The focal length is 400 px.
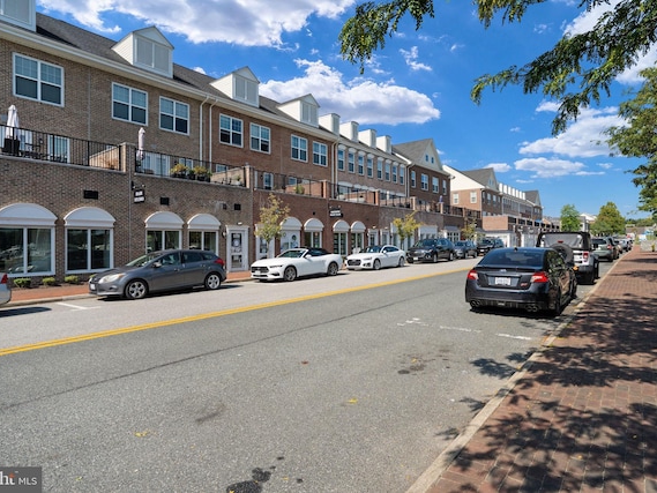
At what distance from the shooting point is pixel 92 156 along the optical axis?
61.4 ft

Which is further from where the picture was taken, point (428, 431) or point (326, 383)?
point (326, 383)

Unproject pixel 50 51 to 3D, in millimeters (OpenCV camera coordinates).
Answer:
(-12195, -8552, 17698)

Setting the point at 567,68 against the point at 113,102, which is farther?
the point at 113,102

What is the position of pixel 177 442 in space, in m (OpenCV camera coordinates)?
(-1.30, 1.68, 3.45)

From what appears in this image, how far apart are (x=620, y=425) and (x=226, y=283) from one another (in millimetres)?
15434

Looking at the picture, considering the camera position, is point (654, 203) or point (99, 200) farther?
point (654, 203)

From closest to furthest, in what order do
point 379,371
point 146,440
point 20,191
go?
point 146,440
point 379,371
point 20,191

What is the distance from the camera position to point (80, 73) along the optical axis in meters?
18.9

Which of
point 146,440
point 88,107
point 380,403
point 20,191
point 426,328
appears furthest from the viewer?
point 88,107

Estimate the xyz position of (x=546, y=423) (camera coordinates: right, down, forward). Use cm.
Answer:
(198, 160, 363)

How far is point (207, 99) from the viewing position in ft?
77.4

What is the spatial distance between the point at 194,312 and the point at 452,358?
6403 mm

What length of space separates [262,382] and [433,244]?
88.9 feet

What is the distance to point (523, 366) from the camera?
532 centimetres

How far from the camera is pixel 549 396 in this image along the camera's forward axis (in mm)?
4260

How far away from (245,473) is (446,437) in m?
1.79

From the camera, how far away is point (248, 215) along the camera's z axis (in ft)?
74.5

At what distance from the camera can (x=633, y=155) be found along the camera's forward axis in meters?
17.5

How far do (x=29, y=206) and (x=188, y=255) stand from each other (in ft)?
19.8

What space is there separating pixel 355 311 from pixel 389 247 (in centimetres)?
1632

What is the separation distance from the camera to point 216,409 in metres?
4.15

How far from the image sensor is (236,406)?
419 cm
